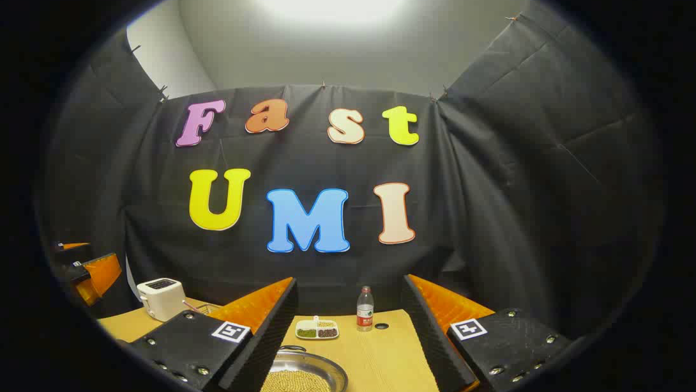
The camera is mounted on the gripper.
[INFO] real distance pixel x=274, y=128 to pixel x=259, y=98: 260 millimeters
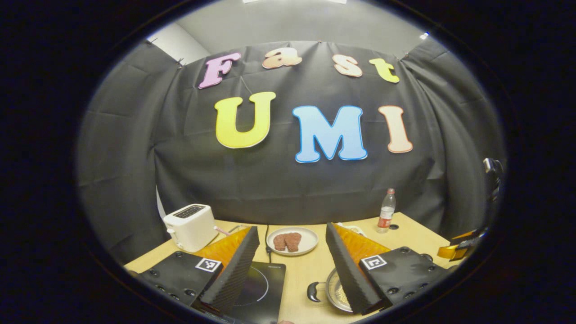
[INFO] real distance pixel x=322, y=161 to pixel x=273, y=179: 256 millimeters
